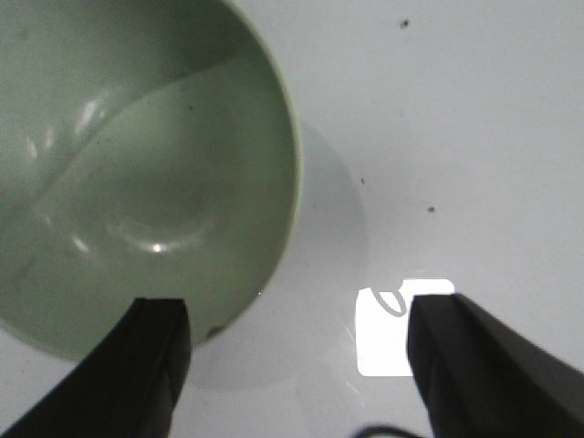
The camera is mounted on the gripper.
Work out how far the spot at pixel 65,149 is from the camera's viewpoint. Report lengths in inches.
It's roughly 8 inches from the lens.

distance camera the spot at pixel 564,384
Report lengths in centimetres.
It's 7 centimetres away.

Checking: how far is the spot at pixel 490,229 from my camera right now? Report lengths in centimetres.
21 centimetres.

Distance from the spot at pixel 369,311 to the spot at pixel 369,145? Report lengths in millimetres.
approx 79 millimetres

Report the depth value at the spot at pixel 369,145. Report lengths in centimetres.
The spot at pixel 369,145 sits about 21 centimetres away.

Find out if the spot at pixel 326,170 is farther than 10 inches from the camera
nope

